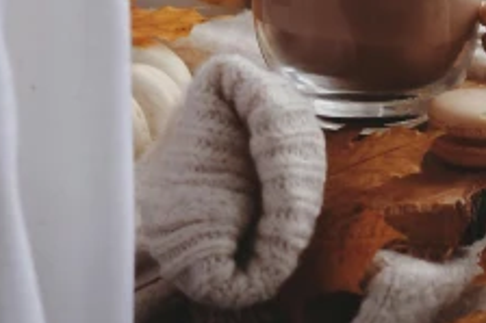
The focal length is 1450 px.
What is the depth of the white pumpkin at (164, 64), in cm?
96.4
